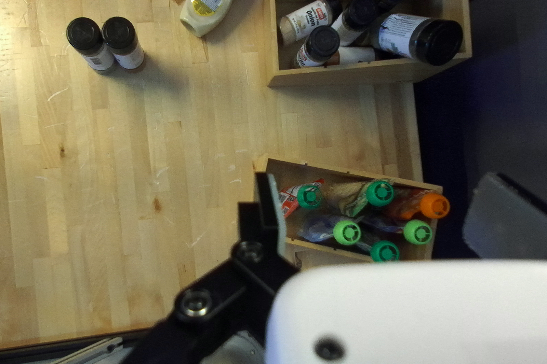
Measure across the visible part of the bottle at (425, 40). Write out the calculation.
Real size ≈ 12.9 cm
Edges: (370, 33), (460, 45)
Apparent size = √((460 - 370)² + (45 - 33)²) = 91 px
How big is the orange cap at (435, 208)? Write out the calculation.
Real size ≈ 3.2 cm
Edges: (435, 193), (435, 218)
Apparent size = 218 - 193 = 25 px
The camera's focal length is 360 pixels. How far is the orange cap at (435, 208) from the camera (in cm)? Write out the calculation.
Depth = focal length · real size / apparent size = 360 · 3.2 / 25 = 46.1 cm
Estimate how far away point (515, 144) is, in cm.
62.3
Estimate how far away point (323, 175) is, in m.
0.61
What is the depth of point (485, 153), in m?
0.68
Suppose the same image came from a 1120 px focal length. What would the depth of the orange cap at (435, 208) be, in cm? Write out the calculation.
Depth = focal length · real size / apparent size = 1120 · 3.2 / 25 = 143.4 cm
